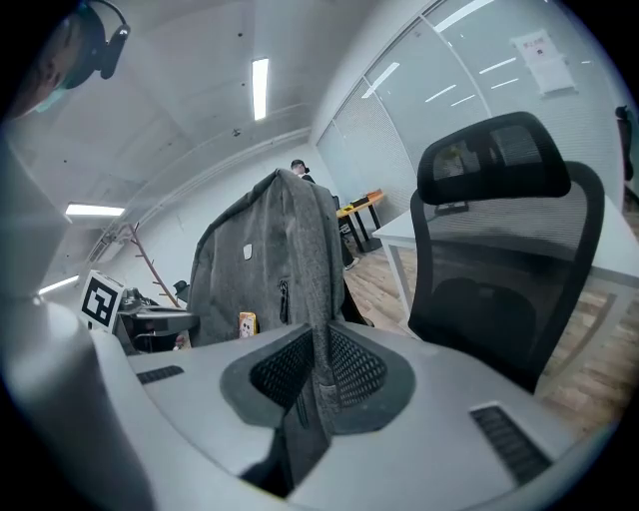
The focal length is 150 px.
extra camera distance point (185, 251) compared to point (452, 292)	2.5 metres.
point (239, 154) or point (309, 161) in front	Point (239, 154).
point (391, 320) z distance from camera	1.1 metres.
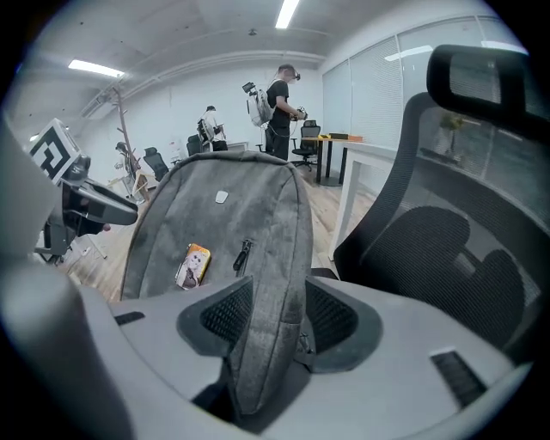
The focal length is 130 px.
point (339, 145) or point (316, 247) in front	Point (316, 247).
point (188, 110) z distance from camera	2.2 metres.
